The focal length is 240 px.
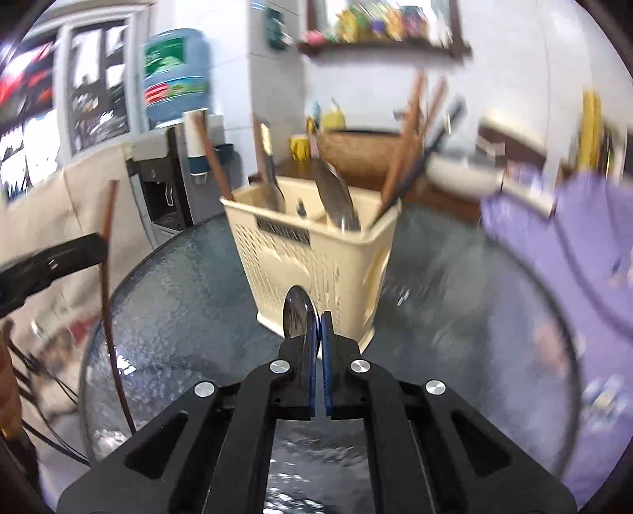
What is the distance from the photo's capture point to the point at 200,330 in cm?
27.9

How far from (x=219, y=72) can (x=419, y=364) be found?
43.85 inches

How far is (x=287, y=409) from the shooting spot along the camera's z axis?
2.64 inches

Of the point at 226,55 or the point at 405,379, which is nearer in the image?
the point at 405,379

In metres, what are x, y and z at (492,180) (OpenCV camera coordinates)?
(0.488, -0.209, 0.523)

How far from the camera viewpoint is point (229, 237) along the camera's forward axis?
477 mm

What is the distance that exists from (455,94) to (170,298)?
46.81 inches

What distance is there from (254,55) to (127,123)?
0.644 meters

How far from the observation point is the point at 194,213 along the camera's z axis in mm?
866

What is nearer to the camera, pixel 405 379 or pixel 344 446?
pixel 344 446

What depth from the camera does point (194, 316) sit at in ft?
0.985

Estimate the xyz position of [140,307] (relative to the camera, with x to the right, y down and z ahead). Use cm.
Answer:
(-28.1, 8.3, 30.9)

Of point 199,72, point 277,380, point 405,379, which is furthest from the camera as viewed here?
point 199,72

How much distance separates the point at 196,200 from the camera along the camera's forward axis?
859mm

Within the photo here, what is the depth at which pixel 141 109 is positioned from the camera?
2.497ft

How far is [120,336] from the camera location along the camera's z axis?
25.7 cm

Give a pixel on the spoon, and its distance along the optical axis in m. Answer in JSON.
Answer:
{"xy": [298, 314], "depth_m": 0.129}

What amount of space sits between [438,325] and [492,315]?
0.312ft

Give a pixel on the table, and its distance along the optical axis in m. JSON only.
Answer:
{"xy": [190, 292], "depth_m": 0.341}
